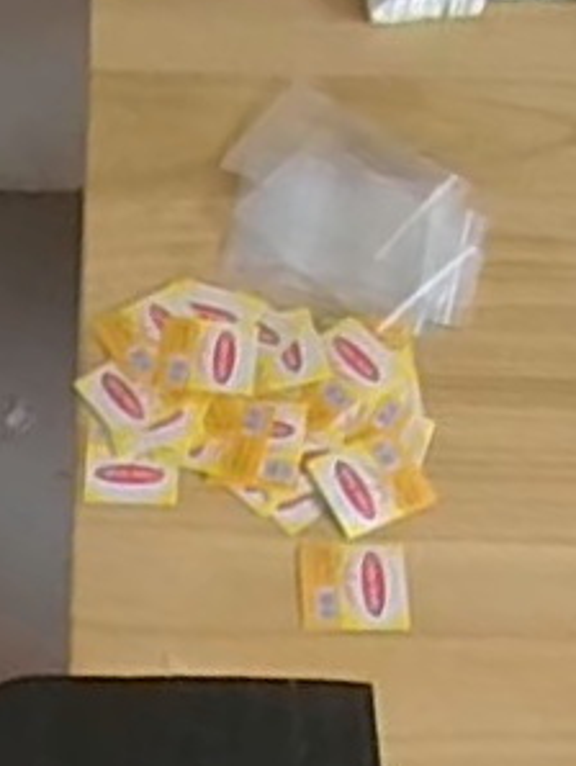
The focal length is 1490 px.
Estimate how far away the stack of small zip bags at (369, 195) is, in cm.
69.3
